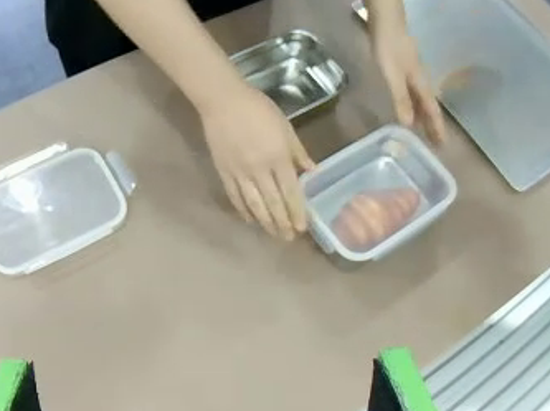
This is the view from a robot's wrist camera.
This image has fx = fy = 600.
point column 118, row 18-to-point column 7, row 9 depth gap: 142.1 cm.
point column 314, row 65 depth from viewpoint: 86.9 cm.
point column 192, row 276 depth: 71.3 cm.
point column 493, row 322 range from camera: 87.4 cm.
